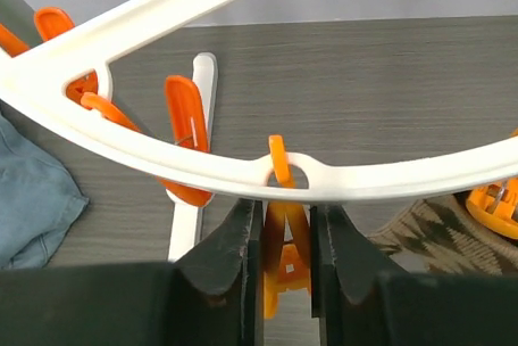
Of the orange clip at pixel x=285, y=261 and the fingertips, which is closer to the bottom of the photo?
the orange clip at pixel x=285, y=261
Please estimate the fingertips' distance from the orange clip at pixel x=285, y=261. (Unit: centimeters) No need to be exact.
~2 centimeters
